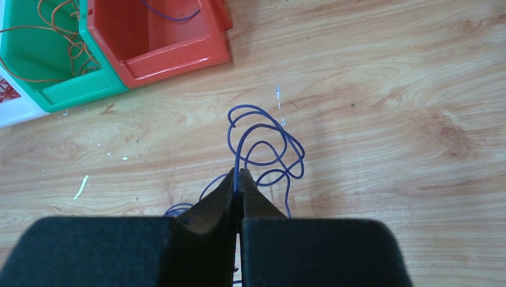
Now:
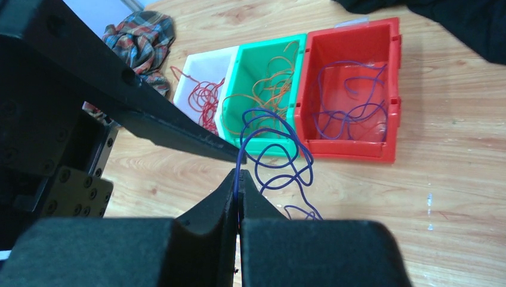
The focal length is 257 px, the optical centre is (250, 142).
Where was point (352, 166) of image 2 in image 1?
[195, 82]
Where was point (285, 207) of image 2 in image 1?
[134, 157]
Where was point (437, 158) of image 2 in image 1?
[277, 43]
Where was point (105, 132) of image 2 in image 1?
moved
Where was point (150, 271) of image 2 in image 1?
on the gripper
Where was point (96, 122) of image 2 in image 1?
moved
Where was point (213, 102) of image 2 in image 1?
hidden
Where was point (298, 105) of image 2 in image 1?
[90, 12]
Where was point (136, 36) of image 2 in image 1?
out of view
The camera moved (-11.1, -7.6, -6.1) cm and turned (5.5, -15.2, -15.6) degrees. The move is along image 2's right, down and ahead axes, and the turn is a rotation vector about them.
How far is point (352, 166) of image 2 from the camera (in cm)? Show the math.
Match in image 1: (195, 82)
Lens distortion: small
With the camera's turn undone = (195, 82) rotated by (-5.5, 15.2, 15.6) degrees = (278, 105)
Parallax in x = 278 − 352 = -74 px
Pixels from centre = 278 − 250 = 28 px
Depth = (focal length × move right − pixels from centre × move ahead) ÷ parallax = (257 × (-11.1) − 28 × (-6.1)) ÷ (-74) = (-2852.7 − (-170.8)) ÷ (-74) = -2681.9 ÷ (-74) = 36.2 cm
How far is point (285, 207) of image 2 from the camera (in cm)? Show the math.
Match in image 1: (134, 157)
Lens distortion: small
With the camera's turn undone = (134, 157) rotated by (-5.5, 15.2, 15.6) degrees = (205, 159)
Parallax in x = 205 − 285 = -80 px
Pixels from centre = 205 − 250 = -45 px
Depth = (focal length × move right − pixels from centre × move ahead) ÷ parallax = (257 × (-11.1) − (-45) × (-6.1)) ÷ (-80) = (-2852.7 − 274.5) ÷ (-80) = -3127.2 ÷ (-80) = 39.1 cm
